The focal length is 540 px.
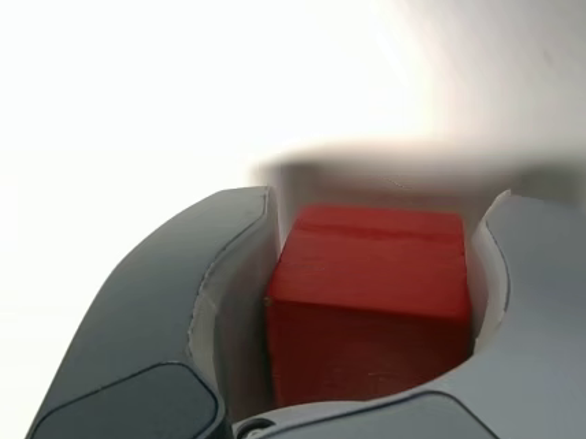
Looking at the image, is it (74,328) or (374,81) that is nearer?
(374,81)

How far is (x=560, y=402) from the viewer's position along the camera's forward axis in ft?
0.20

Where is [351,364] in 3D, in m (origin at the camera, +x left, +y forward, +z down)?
(-0.012, 0.112, 0.031)

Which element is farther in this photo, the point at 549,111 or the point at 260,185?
the point at 260,185

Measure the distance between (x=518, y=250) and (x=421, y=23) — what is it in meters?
0.07

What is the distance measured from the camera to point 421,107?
13.7cm

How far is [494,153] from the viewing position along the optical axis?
138 mm

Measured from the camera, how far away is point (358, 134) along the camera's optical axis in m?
0.14

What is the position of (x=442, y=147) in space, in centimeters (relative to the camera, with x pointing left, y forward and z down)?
(-3.9, 14.0, -1.9)

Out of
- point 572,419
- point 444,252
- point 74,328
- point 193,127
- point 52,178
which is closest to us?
point 572,419

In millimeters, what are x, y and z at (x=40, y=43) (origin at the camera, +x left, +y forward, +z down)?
(72, 152, -50)

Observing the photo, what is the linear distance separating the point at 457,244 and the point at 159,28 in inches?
3.69

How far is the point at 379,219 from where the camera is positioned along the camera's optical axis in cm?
13.2

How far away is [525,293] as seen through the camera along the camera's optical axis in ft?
0.25

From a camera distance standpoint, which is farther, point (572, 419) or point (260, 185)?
point (260, 185)

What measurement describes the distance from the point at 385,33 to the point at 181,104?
59mm

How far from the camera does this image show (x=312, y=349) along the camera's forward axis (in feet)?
0.37

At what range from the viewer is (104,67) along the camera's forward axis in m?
0.15

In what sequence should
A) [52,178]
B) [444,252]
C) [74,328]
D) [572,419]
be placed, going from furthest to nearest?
[74,328] → [52,178] → [444,252] → [572,419]

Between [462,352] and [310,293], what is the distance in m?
0.03

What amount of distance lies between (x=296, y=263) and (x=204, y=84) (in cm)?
6.0

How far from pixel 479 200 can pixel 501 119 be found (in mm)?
23

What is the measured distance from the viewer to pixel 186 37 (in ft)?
0.46
